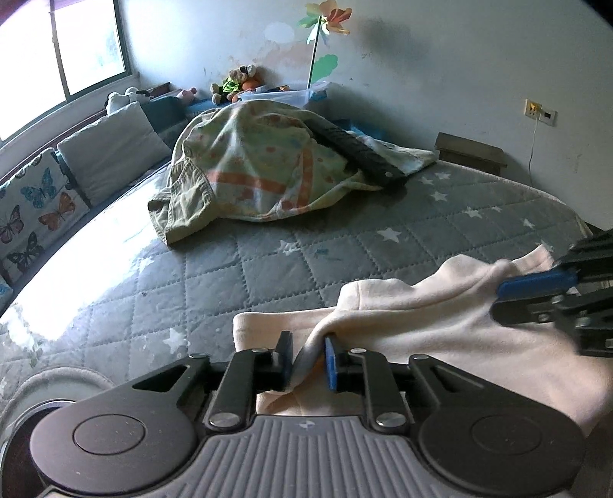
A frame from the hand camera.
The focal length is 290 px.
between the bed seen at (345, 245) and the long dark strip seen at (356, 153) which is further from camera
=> long dark strip
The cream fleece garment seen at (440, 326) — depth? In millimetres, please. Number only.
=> 164
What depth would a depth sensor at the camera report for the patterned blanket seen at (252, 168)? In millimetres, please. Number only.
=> 281
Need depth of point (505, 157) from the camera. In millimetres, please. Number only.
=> 1136
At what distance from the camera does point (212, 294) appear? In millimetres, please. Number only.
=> 229
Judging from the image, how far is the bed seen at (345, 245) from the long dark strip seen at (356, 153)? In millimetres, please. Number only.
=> 142
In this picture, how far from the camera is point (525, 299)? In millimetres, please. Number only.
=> 134
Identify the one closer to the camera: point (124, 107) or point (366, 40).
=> point (366, 40)
